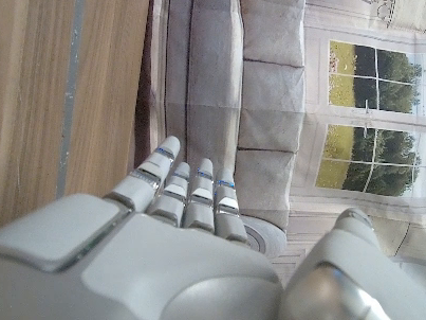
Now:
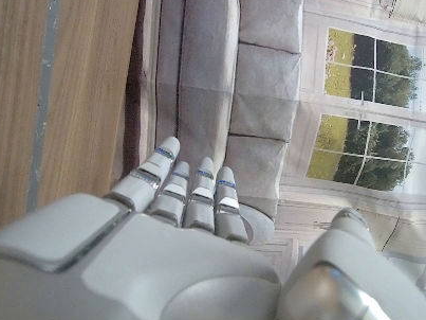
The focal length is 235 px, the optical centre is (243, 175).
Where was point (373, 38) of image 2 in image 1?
[373, 48]
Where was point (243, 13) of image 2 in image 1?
[247, 31]
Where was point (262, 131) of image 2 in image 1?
[270, 144]
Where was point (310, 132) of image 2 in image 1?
[317, 143]
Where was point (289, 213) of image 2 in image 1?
[300, 223]
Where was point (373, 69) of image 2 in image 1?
[375, 78]
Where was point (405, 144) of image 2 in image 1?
[411, 149]
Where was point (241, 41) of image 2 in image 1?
[246, 59]
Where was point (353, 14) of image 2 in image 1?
[352, 26]
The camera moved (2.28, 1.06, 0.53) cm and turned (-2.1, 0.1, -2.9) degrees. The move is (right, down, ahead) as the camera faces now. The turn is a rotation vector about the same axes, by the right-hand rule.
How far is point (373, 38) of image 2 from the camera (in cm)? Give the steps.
In image 1: (373, 48)
Lens distortion: small, but non-square pixels can throw off triangulation
Estimated depth ~ 58.5 cm
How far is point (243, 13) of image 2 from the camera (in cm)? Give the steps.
In image 1: (247, 31)
Lens distortion: small, but non-square pixels can throw off triangulation
Estimated depth ~ 53.0 cm
